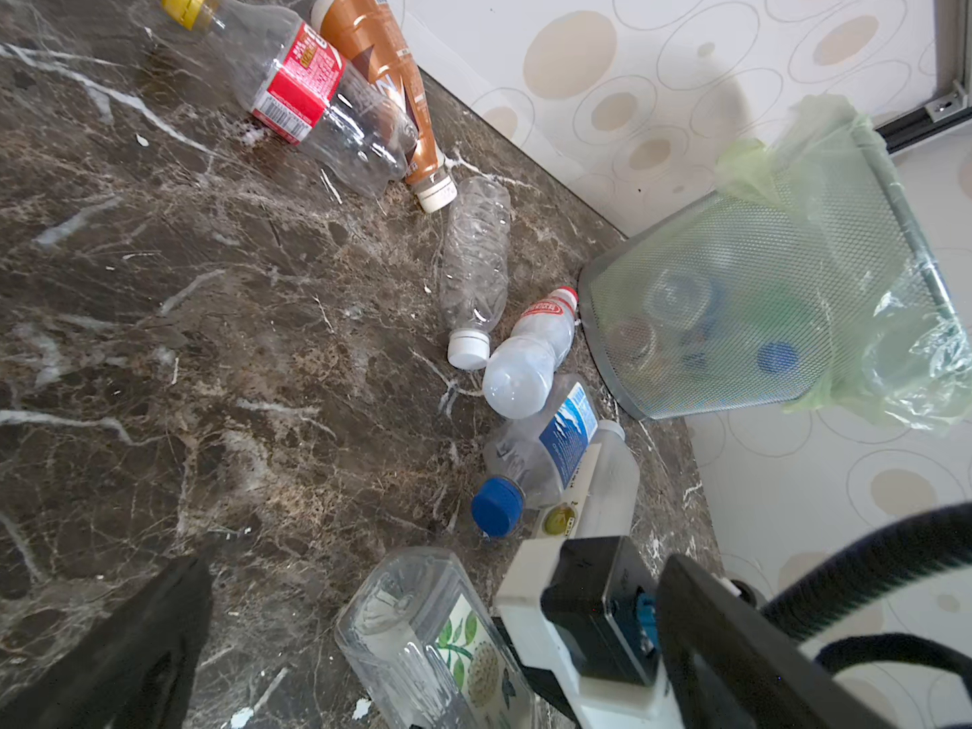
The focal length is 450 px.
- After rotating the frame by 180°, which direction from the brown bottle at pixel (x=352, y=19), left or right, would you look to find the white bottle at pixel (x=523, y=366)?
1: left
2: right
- 1
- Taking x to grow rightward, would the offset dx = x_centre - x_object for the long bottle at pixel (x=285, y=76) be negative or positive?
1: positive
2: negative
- 1
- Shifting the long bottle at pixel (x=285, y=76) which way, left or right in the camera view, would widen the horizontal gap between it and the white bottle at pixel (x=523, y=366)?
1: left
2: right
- 1
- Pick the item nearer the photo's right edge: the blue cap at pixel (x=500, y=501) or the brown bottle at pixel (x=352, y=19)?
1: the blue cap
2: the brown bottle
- 1
